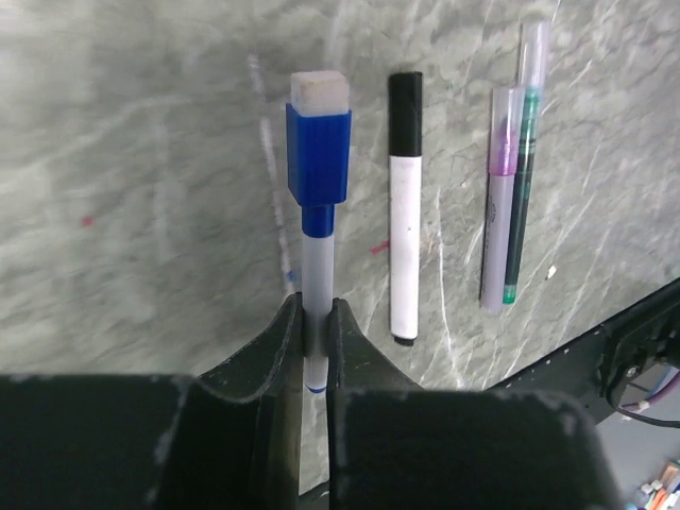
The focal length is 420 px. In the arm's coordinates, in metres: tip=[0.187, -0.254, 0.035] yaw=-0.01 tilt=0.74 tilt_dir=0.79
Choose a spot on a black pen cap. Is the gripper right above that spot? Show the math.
Black pen cap: at (405, 85)
Going straight down, the gripper lands at: (293, 283)
Offset right in the picture ~ 0.043 m
Offset up in the picture ~ 0.074 m
Picture right, in the arm's axes = (cos(yaw), sin(yaw)) = (cos(-0.01), sin(-0.01)) = (1.000, -0.010)
Picture up, in the arm's axes = (-sin(yaw), cos(yaw)) = (0.010, 1.000)
Move = offset right * picture right + offset up * picture up = 0.043 * (1.000, -0.010) + 0.074 * (0.010, 1.000) = (0.044, 0.074) m
New position = tip + move = (0.187, -0.254) + (0.044, 0.074) = (0.231, -0.180) m
Distance to move = sqrt(0.044**2 + 0.074**2) = 0.086 m
Lined up (within 0.02 m)? 0.086 >= 0.02, so no
